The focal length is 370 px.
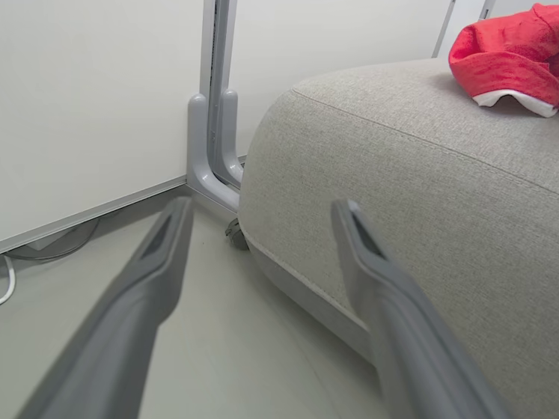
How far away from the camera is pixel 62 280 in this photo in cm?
56.2

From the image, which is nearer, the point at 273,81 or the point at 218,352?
the point at 218,352

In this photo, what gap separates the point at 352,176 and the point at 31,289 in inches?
19.55

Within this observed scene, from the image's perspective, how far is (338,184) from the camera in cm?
38.3

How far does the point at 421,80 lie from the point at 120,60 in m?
0.41

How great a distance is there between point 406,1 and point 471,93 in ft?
2.83

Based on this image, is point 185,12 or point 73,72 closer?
point 73,72

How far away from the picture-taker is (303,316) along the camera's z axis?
22.53 inches

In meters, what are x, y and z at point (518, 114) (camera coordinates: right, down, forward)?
(0.234, -0.093, 0.350)

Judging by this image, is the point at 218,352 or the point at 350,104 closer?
the point at 350,104

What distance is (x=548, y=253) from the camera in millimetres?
276

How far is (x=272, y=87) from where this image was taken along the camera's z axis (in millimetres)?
798

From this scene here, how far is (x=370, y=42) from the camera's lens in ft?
3.30

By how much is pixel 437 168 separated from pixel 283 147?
17.5 cm

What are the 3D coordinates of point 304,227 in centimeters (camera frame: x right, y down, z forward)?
(3.0, 2.1, 43.4)

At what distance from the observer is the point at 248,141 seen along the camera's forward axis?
2.703 ft

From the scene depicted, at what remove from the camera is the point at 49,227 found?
54.7 centimetres
